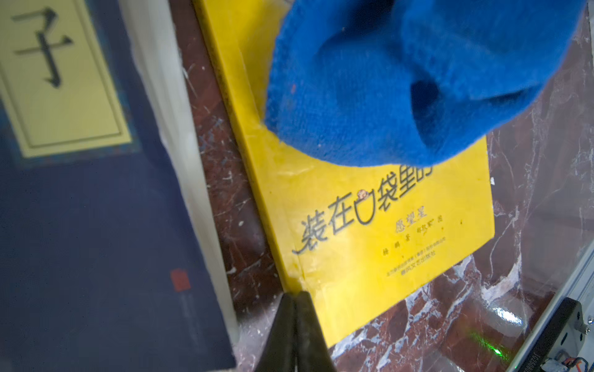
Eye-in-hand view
The gap between the jaw tips and the yellow book seen at 368,230 is about 5 cm.
